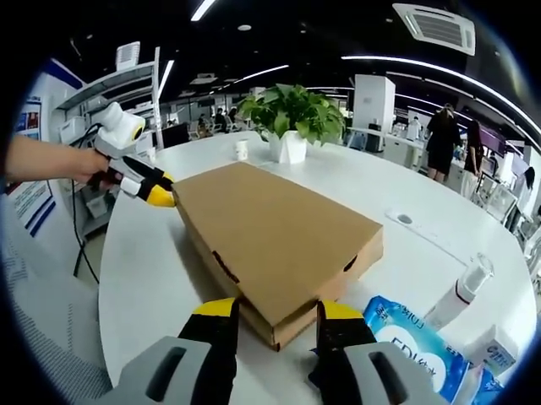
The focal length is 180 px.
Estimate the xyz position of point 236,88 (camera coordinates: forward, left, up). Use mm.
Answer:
(5148, 1499, 4714)

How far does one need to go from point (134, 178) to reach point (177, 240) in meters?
0.14

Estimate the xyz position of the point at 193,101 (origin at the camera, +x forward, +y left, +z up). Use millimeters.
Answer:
(4879, 3007, 4133)

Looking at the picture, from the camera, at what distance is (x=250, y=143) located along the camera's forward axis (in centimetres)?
103.5

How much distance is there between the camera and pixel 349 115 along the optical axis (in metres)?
4.75

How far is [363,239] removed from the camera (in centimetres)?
14.4

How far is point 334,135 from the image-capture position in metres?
0.53

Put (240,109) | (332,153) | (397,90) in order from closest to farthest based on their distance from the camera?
(240,109) → (332,153) → (397,90)

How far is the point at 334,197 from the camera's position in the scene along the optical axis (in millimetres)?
426

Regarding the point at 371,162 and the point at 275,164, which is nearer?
the point at 275,164

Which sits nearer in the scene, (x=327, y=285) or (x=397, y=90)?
(x=327, y=285)

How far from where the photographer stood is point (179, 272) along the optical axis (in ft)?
0.75

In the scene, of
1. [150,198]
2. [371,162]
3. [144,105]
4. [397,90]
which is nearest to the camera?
[150,198]

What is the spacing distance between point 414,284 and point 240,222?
0.871ft

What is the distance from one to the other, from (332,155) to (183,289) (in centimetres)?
80.7

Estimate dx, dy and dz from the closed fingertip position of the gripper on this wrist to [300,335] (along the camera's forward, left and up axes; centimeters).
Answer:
(3.3, -1.4, -7.2)

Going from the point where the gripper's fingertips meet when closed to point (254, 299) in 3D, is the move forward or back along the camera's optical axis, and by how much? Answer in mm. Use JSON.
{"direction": "back", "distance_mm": 25}

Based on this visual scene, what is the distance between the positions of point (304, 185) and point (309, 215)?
1.054 ft

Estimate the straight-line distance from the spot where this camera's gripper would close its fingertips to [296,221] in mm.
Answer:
65

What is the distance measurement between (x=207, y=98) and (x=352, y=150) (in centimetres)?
640.3

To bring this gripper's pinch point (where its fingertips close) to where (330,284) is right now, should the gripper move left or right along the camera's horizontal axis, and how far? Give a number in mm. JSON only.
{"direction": "right", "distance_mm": 26}

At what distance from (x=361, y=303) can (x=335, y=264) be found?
0.12m

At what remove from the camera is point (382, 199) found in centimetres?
42.3

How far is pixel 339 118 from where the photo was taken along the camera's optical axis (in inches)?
20.68

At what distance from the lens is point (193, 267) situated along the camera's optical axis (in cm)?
23.8

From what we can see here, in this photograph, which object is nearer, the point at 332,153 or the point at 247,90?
the point at 332,153

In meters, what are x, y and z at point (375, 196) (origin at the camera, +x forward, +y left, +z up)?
(0.436, -0.270, 0.057)
